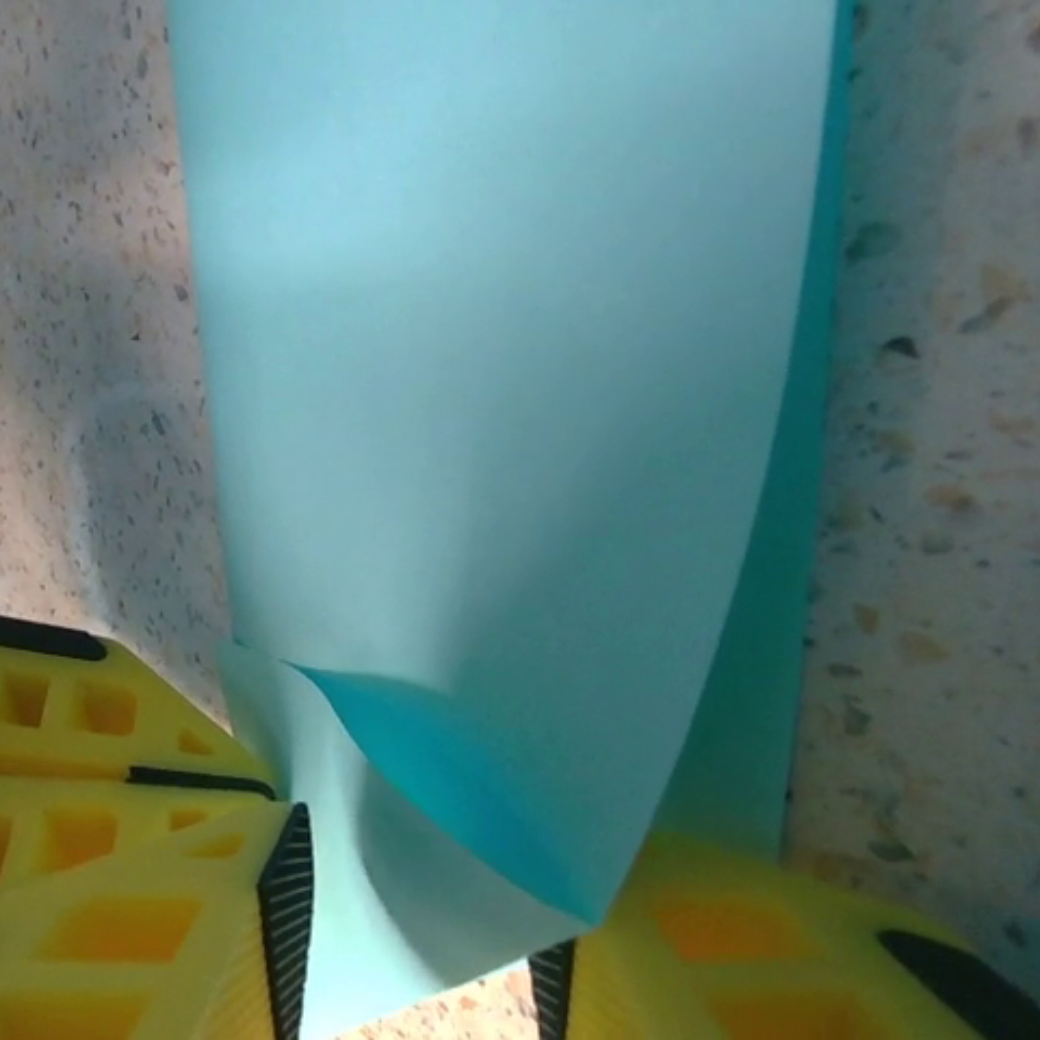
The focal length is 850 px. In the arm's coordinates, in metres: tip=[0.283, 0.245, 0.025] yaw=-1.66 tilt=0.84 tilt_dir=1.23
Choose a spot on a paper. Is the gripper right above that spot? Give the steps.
Paper: pixel (510, 326)
Where the gripper would land: (478, 807)
Offset right in the picture: about 0.000 m
Offset up in the picture: about 0.055 m
Picture right, in the arm's axes = (cos(yaw), sin(yaw)) = (cos(-1.66), sin(-1.66)) = (-0.089, -0.996)
Picture up, in the arm's axes = (-sin(yaw), cos(yaw)) = (0.996, -0.089)
Move = offset right * picture right + offset up * picture up = 0.000 * (-0.089, -0.996) + 0.055 * (0.996, -0.089) = (0.055, -0.005) m
Target = tip + move = (0.283, 0.245) + (0.055, -0.005) = (0.338, 0.240) m
Distance to move = sqrt(0.055^2 + (-0.005)^2) = 0.055 m
Lined up (within 0.02 m)? 0.055 >= 0.02, so no
